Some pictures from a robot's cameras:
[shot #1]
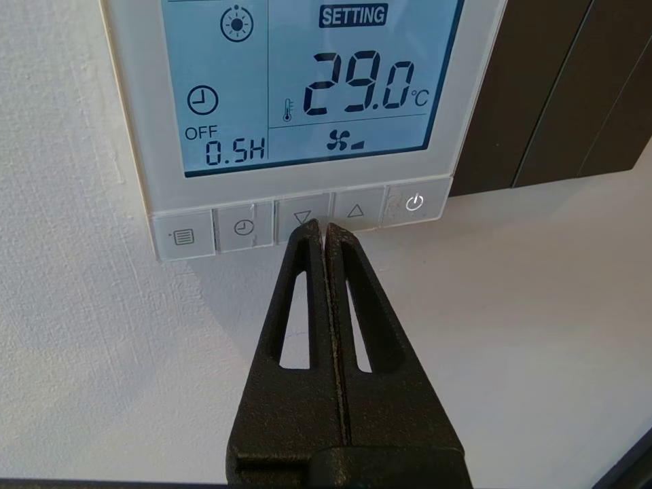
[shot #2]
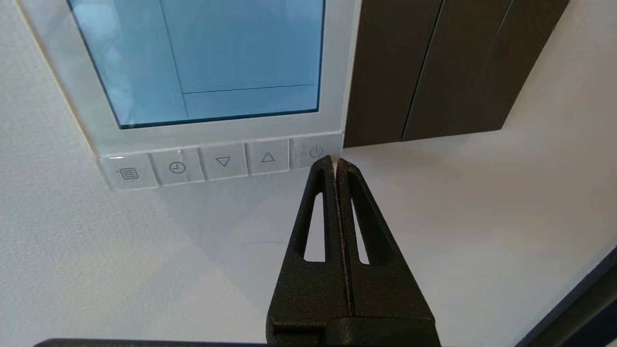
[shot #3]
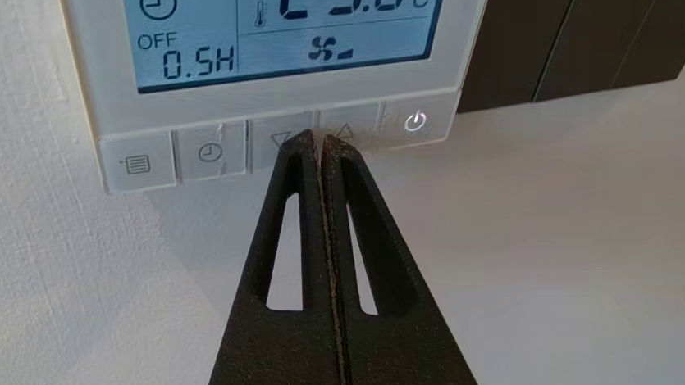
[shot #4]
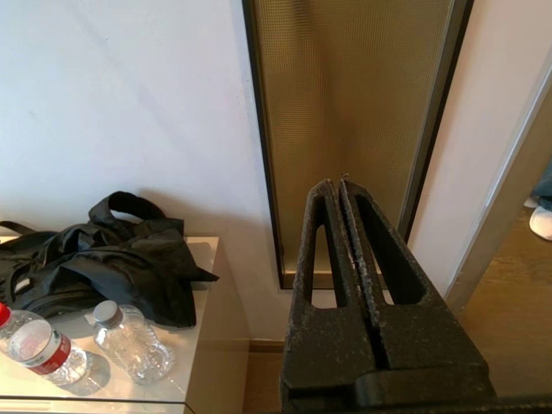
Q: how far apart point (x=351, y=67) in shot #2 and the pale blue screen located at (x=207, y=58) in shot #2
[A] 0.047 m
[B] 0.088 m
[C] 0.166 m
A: [A]
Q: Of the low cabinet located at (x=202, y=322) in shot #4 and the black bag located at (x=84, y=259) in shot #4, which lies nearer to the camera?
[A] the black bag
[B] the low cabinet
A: [A]
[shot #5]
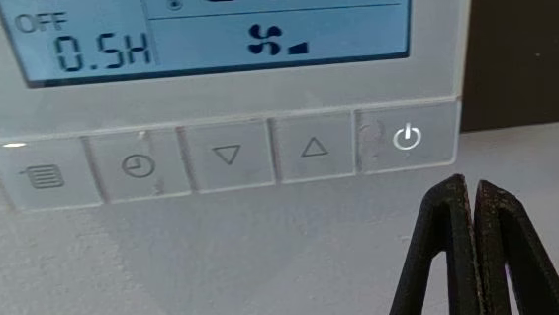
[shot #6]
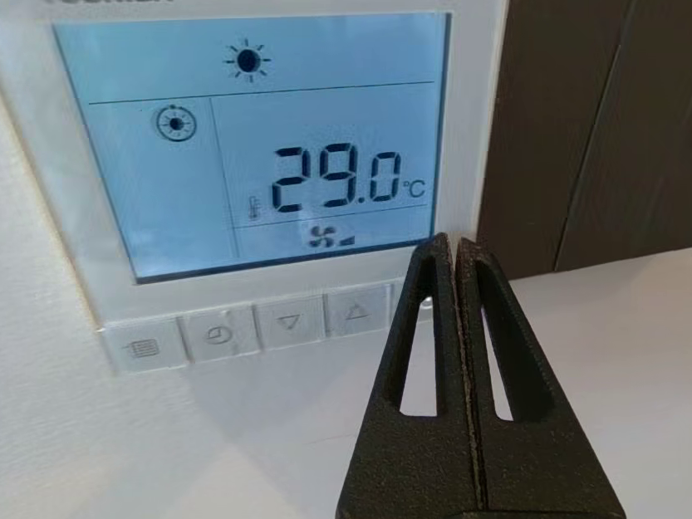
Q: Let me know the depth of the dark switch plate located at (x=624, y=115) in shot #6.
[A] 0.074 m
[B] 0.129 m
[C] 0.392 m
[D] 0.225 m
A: [B]
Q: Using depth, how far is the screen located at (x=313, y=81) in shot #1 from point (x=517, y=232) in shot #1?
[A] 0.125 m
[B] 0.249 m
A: [A]
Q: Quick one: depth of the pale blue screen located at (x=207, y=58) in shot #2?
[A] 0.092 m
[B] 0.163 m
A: [A]
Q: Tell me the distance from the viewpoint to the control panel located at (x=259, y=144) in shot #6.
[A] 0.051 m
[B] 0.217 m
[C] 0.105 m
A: [C]
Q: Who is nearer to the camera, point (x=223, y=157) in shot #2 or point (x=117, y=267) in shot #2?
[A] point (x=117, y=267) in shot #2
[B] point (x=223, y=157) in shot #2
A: [B]
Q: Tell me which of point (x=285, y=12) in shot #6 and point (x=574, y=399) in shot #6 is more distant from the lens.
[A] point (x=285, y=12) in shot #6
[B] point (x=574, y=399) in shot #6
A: [B]
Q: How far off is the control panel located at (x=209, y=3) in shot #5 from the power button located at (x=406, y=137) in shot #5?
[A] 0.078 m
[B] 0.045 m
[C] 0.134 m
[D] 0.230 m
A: [B]
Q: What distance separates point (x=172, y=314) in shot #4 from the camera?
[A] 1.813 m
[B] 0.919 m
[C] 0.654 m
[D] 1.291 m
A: [C]
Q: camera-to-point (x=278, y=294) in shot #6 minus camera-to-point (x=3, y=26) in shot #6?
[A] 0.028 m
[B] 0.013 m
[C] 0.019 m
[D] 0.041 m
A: [D]
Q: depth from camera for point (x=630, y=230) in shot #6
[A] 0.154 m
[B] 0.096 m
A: [A]
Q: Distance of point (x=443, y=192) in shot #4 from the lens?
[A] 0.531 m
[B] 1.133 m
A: [A]
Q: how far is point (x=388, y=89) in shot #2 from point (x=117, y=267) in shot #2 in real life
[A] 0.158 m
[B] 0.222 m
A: [A]
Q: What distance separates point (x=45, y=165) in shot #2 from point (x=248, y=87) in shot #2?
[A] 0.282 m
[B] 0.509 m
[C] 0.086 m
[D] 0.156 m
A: [C]
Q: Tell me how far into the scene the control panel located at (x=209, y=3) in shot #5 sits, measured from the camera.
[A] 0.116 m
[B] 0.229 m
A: [A]
